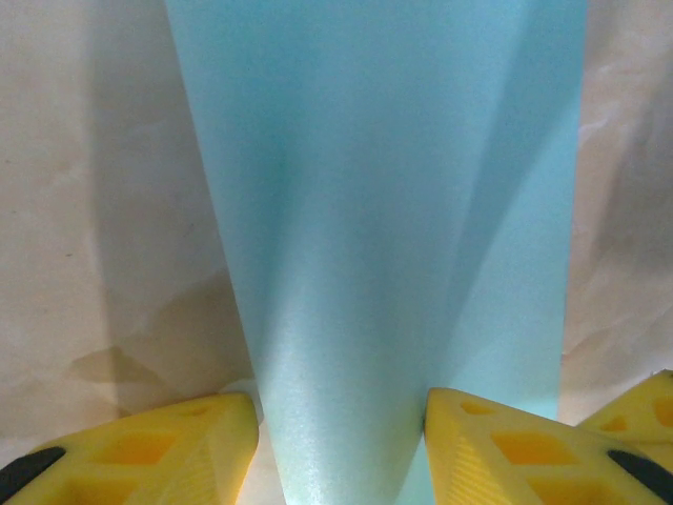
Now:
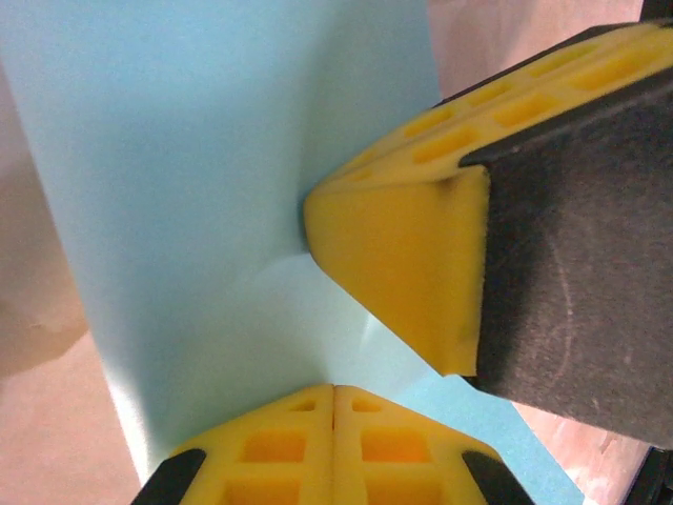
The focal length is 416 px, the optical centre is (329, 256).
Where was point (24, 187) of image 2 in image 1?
[183, 307]
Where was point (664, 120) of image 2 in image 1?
out of view
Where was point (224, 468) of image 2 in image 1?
on the gripper
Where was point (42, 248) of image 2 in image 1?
[188, 346]
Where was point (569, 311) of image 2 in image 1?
out of view
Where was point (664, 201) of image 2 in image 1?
out of view
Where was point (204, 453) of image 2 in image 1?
on the gripper
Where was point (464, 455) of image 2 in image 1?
on the gripper
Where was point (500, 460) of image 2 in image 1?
on the gripper
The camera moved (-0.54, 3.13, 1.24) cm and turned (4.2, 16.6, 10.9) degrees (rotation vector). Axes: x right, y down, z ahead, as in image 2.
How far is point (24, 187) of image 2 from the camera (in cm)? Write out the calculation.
Match in image 1: (183, 307)
Lens distortion: small
With the camera's turn undone = (183, 307) rotated by (-4.2, -16.6, -10.9) degrees = (43, 394)
Shift in y = 394 - 187 = 207 px
Pixels from centre = 394 - 256 = 138 px
Depth = (focal length * move down - pixels from centre * move ahead) / shift = (416 * 3.13 - 138 * 1.24) / 207 = (1302.08 - 171.12) / 207 = 1130.96 / 207 = 5.5 cm
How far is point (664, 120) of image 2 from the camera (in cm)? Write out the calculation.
Match in image 1: out of view, so can't triangulate
Depth by eye ≈ 4.2 cm
